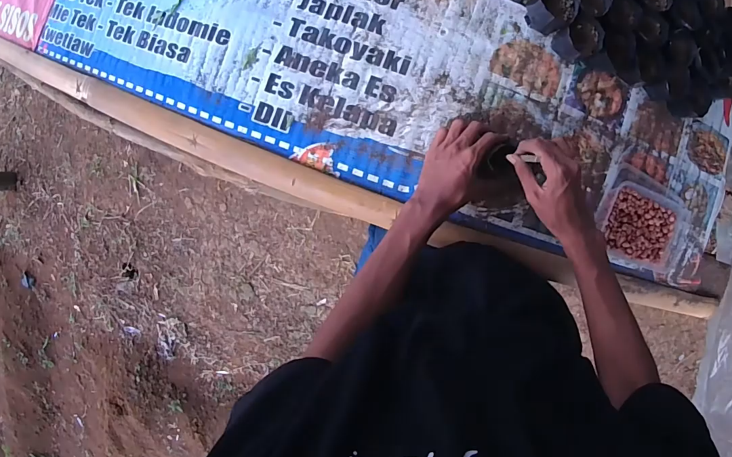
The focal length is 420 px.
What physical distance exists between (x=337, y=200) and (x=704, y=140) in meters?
0.66

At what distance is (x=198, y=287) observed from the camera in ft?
4.90

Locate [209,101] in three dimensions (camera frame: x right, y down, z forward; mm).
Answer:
(-248, -184, 588)

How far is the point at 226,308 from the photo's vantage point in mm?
1508

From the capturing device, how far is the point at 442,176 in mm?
524

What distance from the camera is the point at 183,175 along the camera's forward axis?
1.43 meters

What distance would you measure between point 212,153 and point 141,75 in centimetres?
19.1

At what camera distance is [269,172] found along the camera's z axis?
2.008 ft

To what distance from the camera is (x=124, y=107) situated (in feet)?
1.96

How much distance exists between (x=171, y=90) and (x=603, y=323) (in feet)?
2.27

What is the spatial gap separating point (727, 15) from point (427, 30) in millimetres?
558

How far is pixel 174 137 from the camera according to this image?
0.60 m

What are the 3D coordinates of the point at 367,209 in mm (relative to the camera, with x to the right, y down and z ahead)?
(2, -27, 599)

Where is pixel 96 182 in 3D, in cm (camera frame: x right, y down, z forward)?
(-113.6, -13.5, 146.3)

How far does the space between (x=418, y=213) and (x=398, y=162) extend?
0.352 ft

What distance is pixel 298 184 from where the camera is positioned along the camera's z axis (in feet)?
1.98

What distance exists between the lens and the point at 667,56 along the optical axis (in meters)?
0.47
